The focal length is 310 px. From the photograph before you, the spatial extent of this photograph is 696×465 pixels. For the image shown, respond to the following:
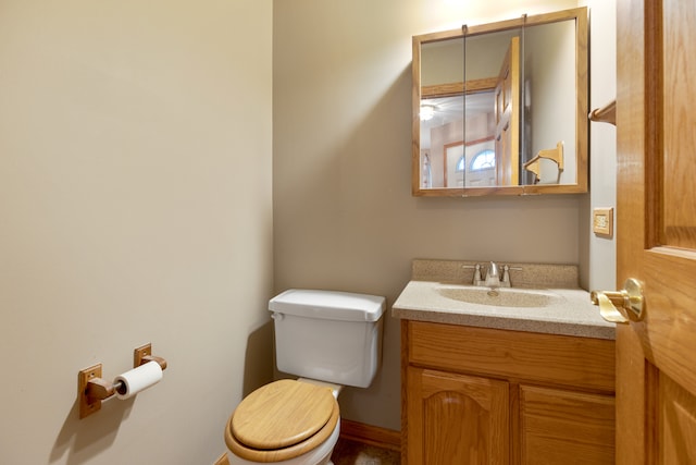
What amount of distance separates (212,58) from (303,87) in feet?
1.66

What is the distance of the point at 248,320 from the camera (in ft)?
5.15

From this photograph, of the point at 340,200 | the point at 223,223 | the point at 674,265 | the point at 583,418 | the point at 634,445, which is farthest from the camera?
the point at 340,200

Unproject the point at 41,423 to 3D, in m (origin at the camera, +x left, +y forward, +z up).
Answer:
(0.77, 0.79, -0.48)

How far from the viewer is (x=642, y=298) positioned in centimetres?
54

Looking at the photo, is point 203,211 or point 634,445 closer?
point 634,445

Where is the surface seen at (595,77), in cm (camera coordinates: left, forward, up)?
(-94, 118, 58)

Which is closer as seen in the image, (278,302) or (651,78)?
(651,78)

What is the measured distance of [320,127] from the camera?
5.47 ft

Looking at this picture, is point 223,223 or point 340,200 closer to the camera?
point 223,223

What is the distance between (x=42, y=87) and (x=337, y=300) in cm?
121

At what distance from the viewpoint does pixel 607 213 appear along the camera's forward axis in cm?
105

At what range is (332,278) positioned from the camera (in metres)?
1.66

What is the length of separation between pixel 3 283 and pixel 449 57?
67.7 inches

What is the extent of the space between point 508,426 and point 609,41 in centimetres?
131

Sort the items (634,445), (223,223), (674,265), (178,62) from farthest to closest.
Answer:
(223,223)
(178,62)
(634,445)
(674,265)

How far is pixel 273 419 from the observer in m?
1.07

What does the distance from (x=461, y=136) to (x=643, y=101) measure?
91 centimetres

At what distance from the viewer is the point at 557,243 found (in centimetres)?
135

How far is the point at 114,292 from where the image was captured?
0.95 meters

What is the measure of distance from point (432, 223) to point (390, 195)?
25cm

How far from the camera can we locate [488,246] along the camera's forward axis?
1.44m

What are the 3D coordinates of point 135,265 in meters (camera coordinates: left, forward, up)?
(0.68, 1.01, -0.11)
